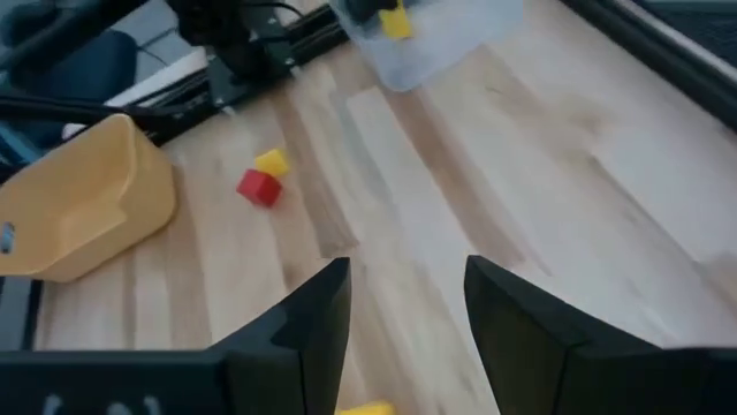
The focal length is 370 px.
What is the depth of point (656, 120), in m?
0.324
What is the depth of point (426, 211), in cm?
35.5
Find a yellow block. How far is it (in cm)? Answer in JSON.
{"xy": [395, 21], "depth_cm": 46.0}
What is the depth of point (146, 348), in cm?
38.4
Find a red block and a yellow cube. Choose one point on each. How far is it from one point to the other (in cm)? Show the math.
Red block: at (259, 186), depth ≈ 40.1 cm
Yellow cube: at (272, 165), depth ≈ 42.8 cm
Gap in the image plane ≈ 2.6 cm
Depth gap = 42.8 − 40.1 = 2.7 cm
Straight-line distance = √(gap in the image plane² + depth gap²) = √(2.6² + 2.7²) = 3.7 cm
